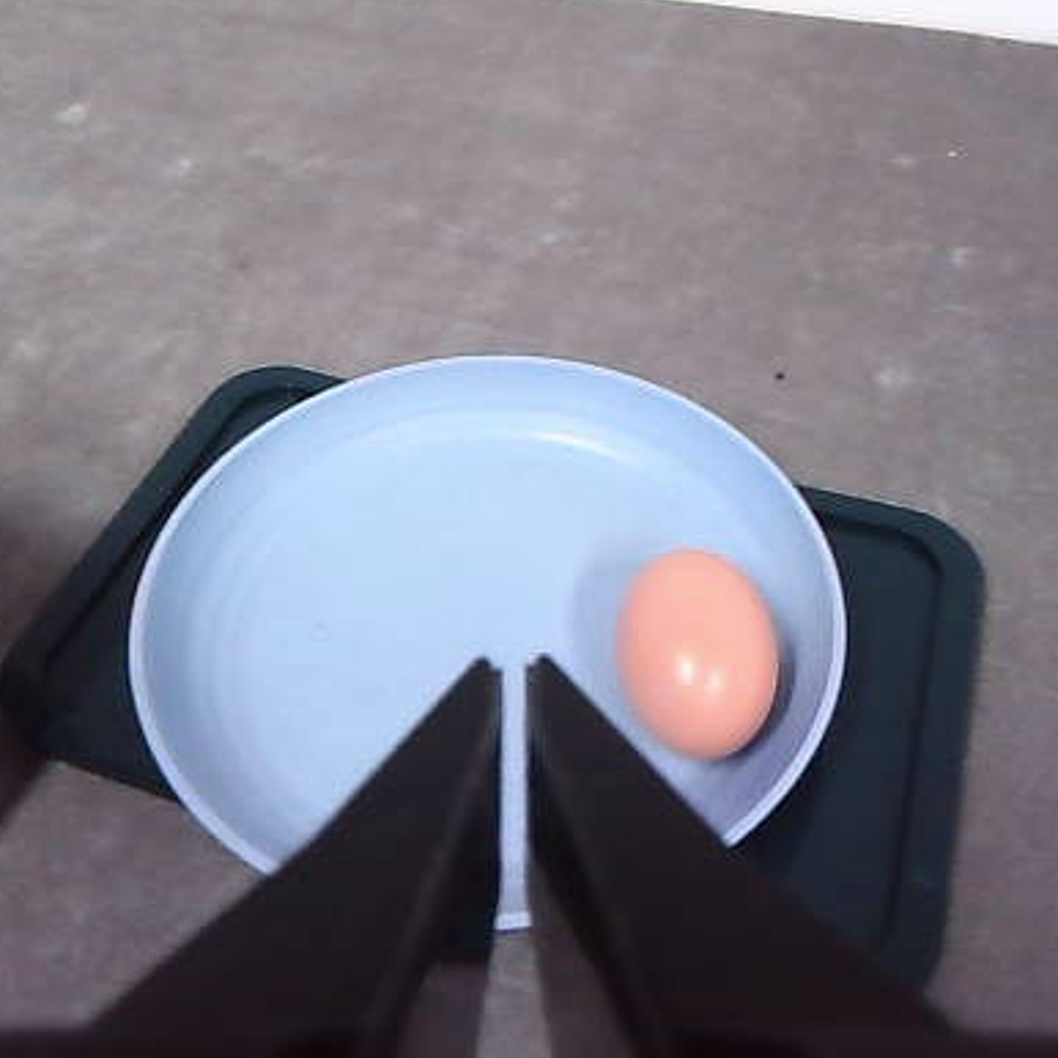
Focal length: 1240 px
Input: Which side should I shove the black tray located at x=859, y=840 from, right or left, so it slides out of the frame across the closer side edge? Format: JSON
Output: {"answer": "left"}
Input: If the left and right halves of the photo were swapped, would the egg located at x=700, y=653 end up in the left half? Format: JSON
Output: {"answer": "yes"}
